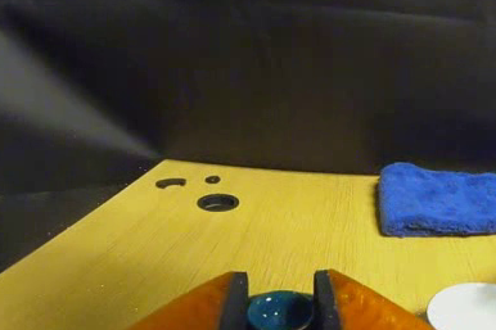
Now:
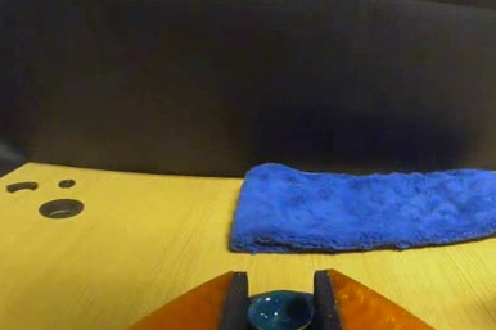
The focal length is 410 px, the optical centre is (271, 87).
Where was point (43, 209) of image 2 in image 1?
[199, 203]
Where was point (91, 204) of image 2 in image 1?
[245, 198]
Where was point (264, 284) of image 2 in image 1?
[417, 261]
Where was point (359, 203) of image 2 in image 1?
[479, 196]
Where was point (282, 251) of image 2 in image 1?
[426, 234]
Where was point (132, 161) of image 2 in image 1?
[278, 158]
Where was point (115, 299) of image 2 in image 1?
[301, 277]
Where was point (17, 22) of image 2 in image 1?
[181, 33]
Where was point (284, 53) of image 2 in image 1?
[427, 69]
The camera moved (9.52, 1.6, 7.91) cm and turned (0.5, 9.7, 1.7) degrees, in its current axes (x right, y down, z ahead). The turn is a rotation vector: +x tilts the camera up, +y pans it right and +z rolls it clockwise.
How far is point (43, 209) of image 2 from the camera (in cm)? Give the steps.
In image 1: (199, 203)
Lens distortion: too large to triangulate
Depth ~ 40.7 cm
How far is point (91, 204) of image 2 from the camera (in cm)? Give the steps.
In image 1: (245, 198)
Lens distortion: too large to triangulate
Depth ~ 43.8 cm
